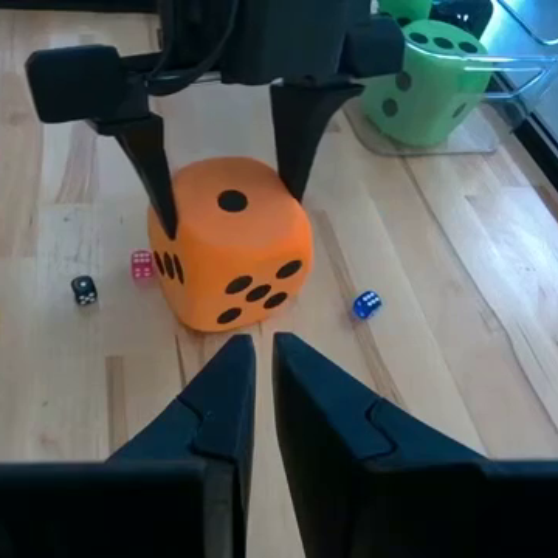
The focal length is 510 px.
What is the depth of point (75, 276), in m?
0.339
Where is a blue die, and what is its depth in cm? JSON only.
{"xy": [368, 304], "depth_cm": 34.0}
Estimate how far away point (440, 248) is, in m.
0.396
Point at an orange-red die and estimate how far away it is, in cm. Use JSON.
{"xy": [233, 265], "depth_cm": 26.8}
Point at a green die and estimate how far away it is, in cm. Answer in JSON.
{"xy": [419, 101], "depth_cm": 41.4}
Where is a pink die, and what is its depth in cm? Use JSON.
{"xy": [143, 272], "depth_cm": 34.5}
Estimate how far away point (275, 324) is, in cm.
33.6
